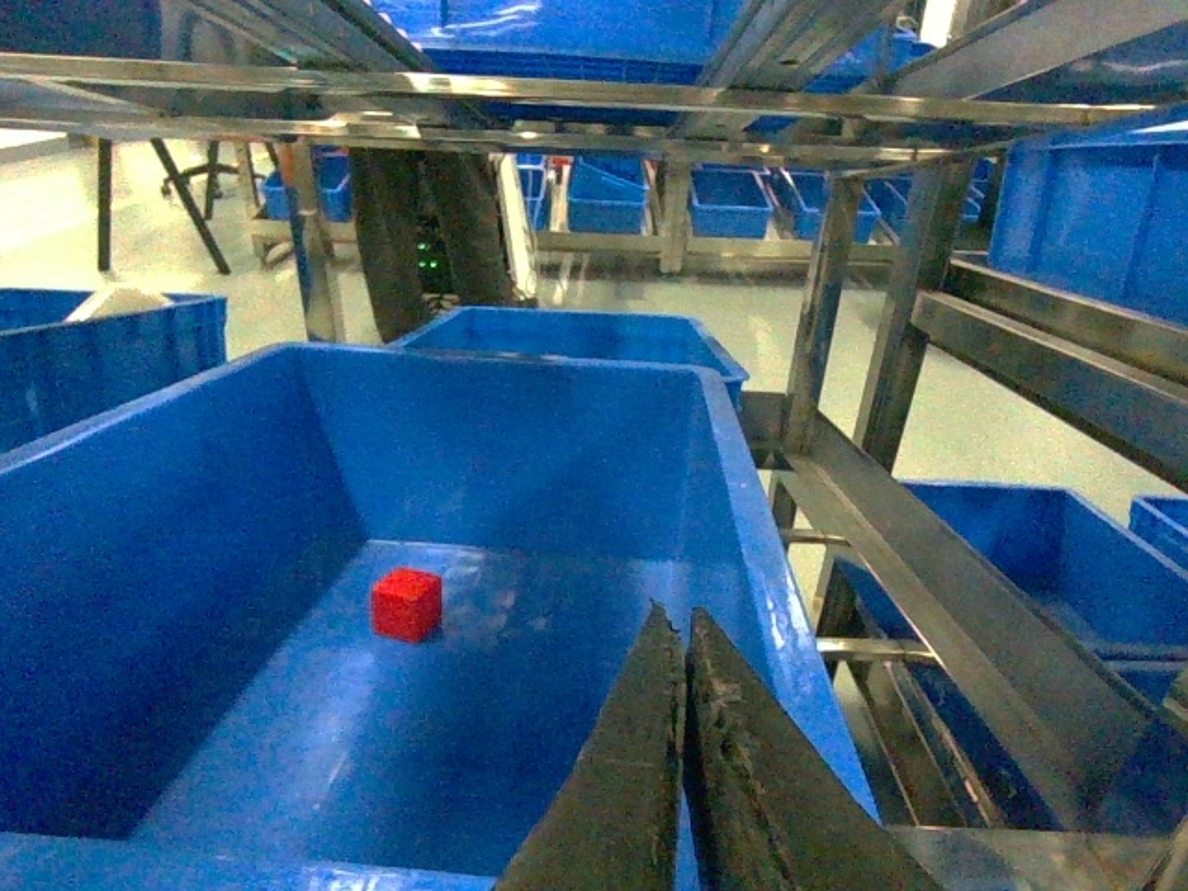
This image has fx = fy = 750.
<question>Edge to edge, how wide is the magnetic block?</question>
<answer>48 millimeters</answer>
<question>What's the camera depth reading for the magnetic block?</question>
<answer>502 millimeters</answer>
